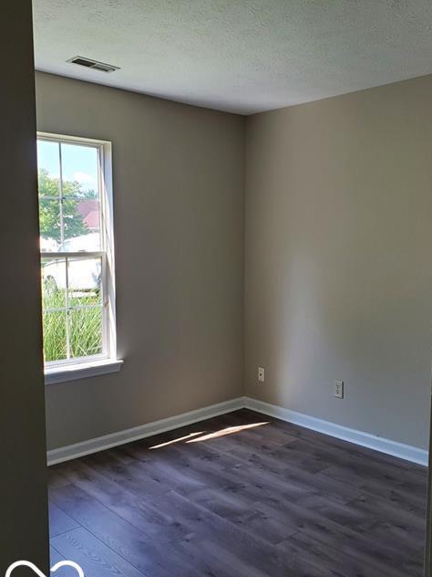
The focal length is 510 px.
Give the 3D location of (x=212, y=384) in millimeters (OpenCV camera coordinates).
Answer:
(-27, 842, 4501)

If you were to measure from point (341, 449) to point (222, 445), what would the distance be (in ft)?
2.86

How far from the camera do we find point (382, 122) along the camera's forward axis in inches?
140

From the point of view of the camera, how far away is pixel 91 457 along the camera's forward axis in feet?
11.8

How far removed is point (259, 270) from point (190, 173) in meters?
1.04

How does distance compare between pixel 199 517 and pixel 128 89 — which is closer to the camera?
pixel 199 517

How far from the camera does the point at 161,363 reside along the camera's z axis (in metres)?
4.10

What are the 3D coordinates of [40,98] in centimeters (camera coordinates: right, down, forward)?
(-112, -122, 332)

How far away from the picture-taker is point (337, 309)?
394cm

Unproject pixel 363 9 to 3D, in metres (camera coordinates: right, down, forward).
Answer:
(0.66, -1.25, 2.31)

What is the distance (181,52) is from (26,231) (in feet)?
6.96

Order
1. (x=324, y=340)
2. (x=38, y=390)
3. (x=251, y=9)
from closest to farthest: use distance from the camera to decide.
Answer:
(x=38, y=390) < (x=251, y=9) < (x=324, y=340)

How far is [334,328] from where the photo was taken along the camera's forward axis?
3.98m

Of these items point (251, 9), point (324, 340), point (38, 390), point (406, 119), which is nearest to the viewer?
point (38, 390)

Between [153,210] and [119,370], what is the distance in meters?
1.23

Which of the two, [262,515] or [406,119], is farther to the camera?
[406,119]

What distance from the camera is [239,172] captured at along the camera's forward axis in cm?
454

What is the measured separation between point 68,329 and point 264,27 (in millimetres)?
2300

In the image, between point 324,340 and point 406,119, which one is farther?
point 324,340

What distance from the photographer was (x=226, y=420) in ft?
14.4

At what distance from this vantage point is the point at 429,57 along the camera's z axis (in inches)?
116

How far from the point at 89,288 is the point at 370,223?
2.08 metres

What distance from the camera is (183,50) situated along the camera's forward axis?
2.85 m
